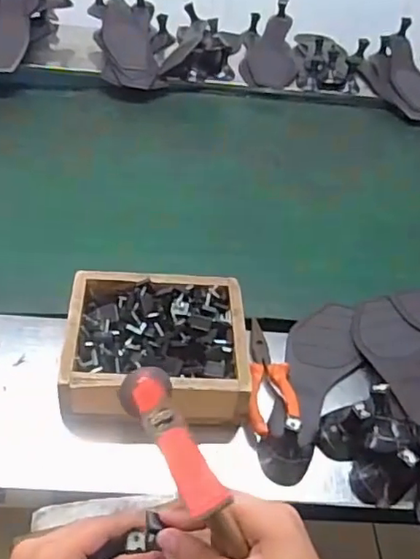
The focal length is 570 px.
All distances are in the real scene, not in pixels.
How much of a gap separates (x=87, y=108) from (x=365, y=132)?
51.5 centimetres

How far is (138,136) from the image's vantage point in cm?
104.9

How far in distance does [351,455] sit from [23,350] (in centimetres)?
34.8

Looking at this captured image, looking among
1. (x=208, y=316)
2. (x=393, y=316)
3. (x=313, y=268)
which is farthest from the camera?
(x=313, y=268)

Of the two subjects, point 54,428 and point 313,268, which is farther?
point 313,268

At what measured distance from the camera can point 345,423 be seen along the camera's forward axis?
1.846ft

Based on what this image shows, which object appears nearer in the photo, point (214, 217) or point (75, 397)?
point (75, 397)

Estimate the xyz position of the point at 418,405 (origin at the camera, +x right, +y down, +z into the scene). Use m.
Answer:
(0.202, 0.122, 0.568)

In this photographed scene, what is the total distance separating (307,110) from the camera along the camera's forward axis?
106.9cm

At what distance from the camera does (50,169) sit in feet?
2.76

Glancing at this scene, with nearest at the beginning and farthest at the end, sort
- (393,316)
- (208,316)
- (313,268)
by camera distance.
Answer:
1. (208,316)
2. (393,316)
3. (313,268)

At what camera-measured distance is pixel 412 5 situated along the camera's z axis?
1853 millimetres

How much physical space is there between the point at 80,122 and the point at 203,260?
397 mm

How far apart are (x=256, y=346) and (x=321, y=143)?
0.59 meters

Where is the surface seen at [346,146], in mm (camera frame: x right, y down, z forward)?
(257, -252, 1079)

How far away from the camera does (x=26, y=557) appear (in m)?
0.36

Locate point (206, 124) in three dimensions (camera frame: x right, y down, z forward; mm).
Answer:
(-8, -296, 1073)

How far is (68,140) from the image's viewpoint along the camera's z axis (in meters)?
1.00

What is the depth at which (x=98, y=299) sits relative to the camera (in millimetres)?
609

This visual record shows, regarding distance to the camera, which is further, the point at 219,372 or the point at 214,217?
the point at 214,217

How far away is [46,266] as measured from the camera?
757 mm

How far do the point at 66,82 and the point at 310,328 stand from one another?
25.48 inches

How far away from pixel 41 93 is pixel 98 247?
14.80 inches
